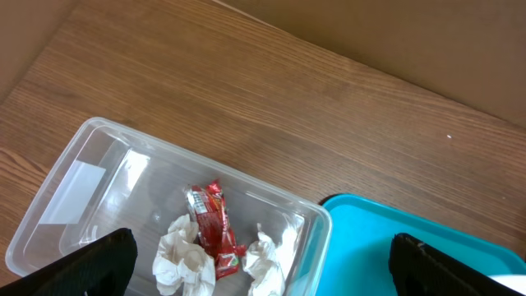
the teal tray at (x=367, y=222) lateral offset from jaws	right by 15.2 centimetres
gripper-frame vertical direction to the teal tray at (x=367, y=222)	down
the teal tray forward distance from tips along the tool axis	23.3 centimetres
